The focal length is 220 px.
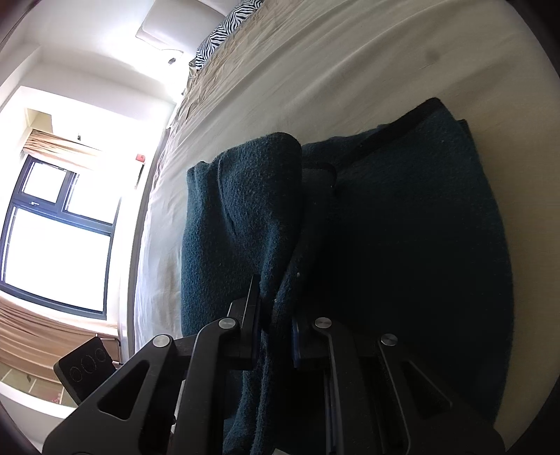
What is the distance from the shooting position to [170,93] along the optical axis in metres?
1.73

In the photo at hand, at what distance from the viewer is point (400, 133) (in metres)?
0.12

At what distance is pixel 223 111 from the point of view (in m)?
0.47

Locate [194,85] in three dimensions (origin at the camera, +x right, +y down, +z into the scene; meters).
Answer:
(-0.451, -0.764, 0.966)

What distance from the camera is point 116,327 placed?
184.5 cm

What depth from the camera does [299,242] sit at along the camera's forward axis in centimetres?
9.8

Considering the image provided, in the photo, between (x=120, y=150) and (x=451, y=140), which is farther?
(x=120, y=150)

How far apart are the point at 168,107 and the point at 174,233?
6.470 ft

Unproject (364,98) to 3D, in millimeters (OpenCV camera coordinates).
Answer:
(93, -131, 187)

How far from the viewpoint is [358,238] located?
0.440 ft

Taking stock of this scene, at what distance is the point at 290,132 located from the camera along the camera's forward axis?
0.856 feet

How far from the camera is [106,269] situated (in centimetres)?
185.9

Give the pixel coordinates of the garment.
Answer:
[244, 209]

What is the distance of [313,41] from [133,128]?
6.924 feet

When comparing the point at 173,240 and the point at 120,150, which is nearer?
the point at 173,240

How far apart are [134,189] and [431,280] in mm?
2712

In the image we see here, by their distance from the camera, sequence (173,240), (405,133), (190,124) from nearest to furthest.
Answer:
(405,133) → (173,240) → (190,124)

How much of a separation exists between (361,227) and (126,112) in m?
2.25
